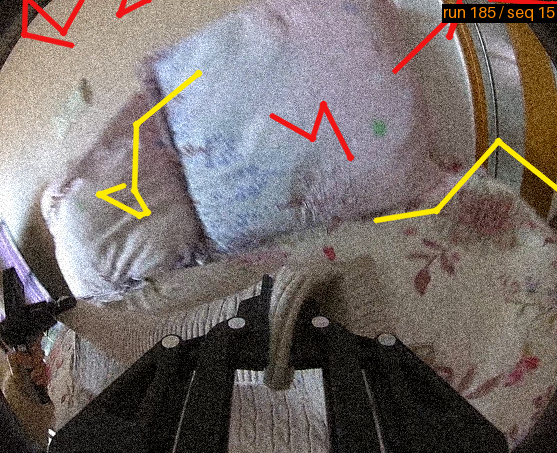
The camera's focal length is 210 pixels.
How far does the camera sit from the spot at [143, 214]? 0.320 m
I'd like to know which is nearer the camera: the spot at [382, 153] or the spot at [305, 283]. the spot at [305, 283]
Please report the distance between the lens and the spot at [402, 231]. 0.264 m
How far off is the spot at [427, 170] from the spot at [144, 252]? 0.506 m
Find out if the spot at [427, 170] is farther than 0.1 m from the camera yes
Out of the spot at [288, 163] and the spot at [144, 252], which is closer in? the spot at [288, 163]
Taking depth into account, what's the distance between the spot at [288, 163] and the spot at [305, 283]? 0.202 m
